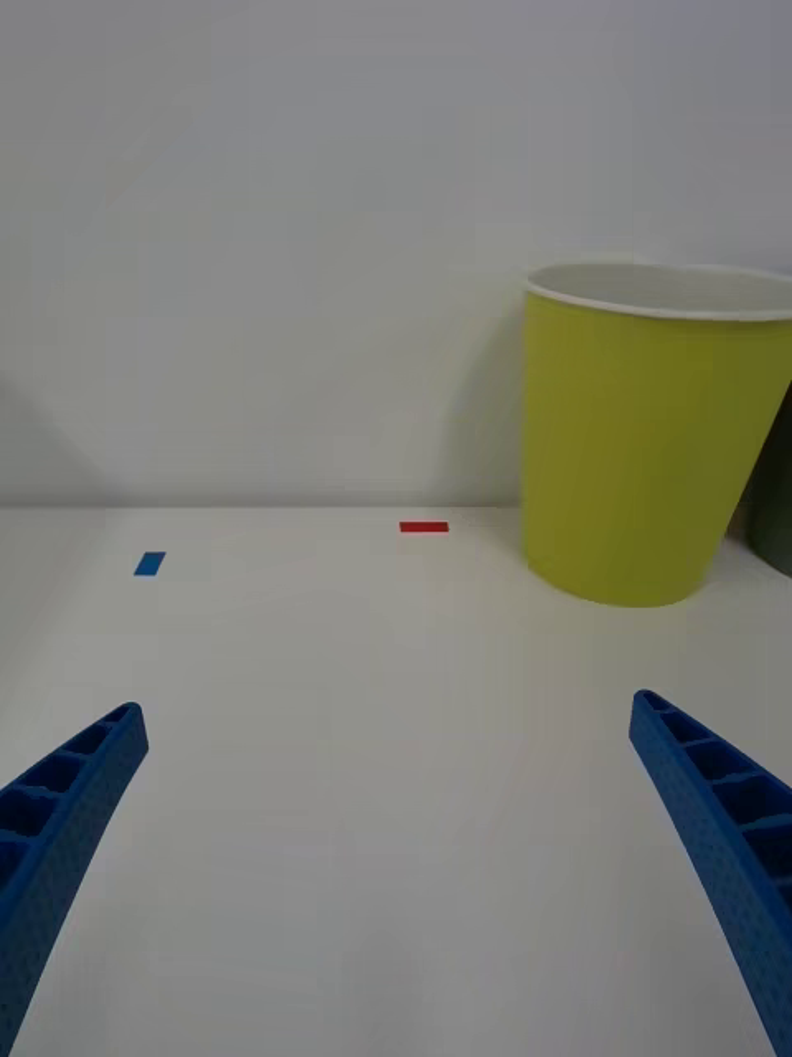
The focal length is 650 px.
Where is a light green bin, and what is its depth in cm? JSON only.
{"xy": [644, 438], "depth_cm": 42.8}
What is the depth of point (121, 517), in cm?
62.9
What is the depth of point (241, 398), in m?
0.596
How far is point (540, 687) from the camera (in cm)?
43.5
